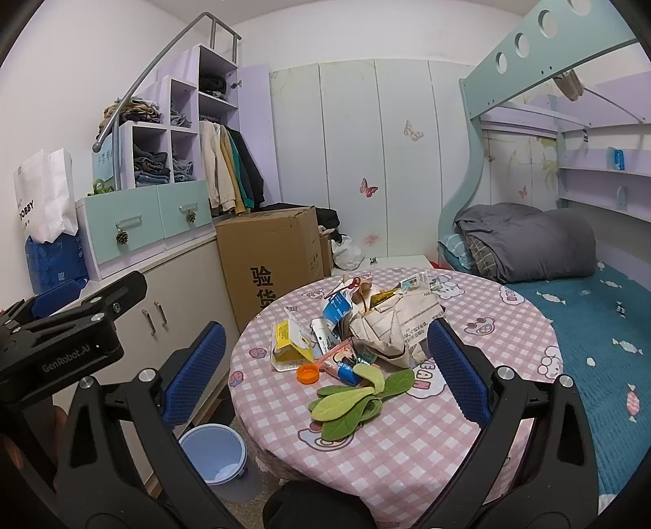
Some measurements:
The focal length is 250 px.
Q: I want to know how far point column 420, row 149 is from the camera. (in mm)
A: Estimated at 1530 millimetres.
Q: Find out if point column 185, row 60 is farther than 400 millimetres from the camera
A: yes
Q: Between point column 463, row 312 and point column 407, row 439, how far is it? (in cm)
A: I'd say 29.2 centimetres.
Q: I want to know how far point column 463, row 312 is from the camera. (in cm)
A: The camera is 40.7 centimetres from point column 463, row 312.
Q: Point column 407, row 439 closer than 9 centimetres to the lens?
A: no
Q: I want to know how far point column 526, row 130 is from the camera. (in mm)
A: Looks like 1277 millimetres.
